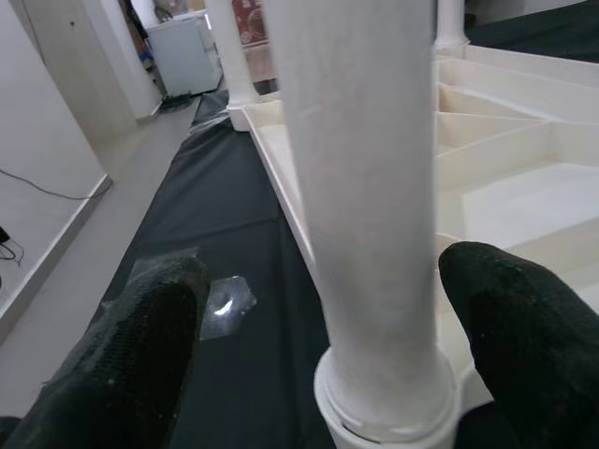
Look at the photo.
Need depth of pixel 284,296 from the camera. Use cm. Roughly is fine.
25cm.
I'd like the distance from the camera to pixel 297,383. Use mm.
194mm.
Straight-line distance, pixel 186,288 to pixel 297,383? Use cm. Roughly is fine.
13cm.
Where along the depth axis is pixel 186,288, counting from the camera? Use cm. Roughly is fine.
8cm.
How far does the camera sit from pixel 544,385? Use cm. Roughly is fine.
6cm.
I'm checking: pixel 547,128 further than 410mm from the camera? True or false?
False.
